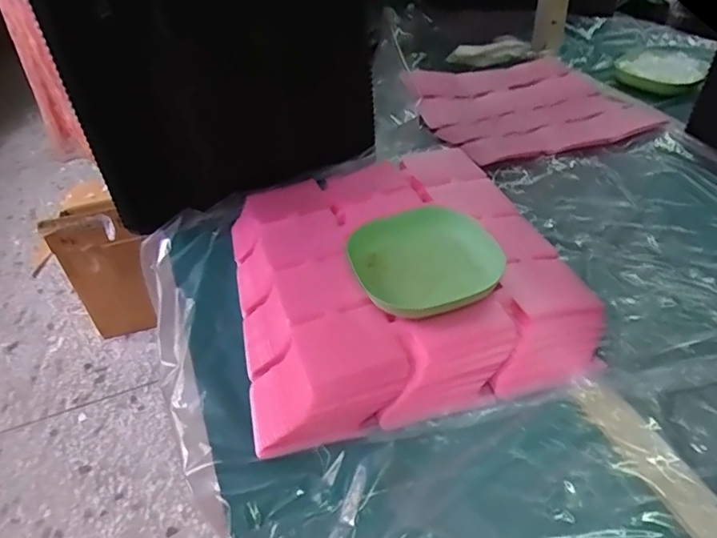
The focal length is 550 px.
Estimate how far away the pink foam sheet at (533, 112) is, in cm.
89.7
